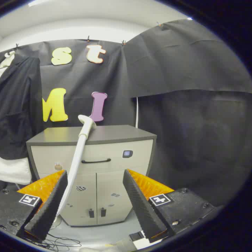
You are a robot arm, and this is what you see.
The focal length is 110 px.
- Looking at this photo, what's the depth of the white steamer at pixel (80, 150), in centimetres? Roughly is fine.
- It's roughly 34 centimetres from the lens.
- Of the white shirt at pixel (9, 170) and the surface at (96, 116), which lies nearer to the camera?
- Should be the white shirt at pixel (9, 170).
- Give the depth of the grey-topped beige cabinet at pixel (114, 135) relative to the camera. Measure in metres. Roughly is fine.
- Roughly 0.50 metres from the viewpoint.
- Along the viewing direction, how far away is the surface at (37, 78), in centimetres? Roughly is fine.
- 37 centimetres or so.
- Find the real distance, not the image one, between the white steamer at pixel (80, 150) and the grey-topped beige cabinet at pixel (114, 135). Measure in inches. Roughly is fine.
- My estimate is 8 inches.
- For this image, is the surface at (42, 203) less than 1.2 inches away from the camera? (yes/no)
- no
